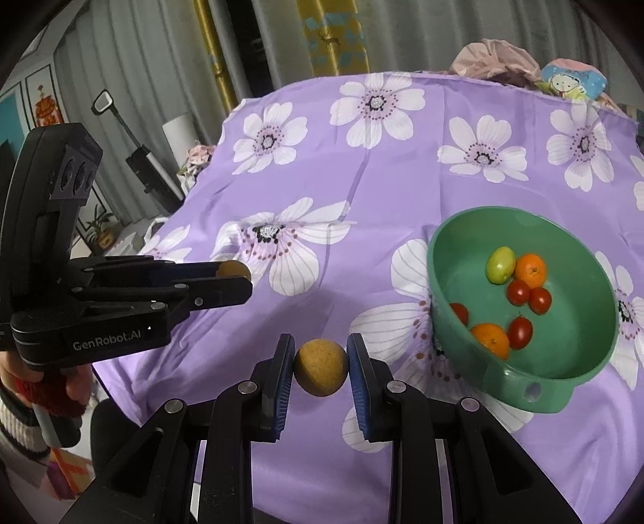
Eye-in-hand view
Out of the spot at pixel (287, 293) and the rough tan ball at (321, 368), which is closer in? The rough tan ball at (321, 368)
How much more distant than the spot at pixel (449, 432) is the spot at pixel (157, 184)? ~1116 mm
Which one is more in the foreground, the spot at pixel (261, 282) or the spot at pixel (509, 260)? The spot at pixel (509, 260)
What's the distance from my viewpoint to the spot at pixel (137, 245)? ~807 mm
